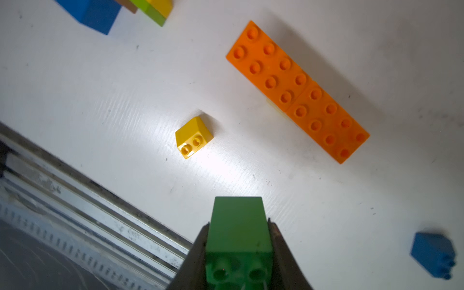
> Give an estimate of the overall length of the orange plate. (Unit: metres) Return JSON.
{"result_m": 0.063}
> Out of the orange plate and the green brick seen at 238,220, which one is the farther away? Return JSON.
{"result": "orange plate"}
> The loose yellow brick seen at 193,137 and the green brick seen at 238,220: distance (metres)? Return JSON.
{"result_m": 0.104}
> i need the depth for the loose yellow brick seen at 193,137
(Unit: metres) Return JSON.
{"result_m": 0.173}
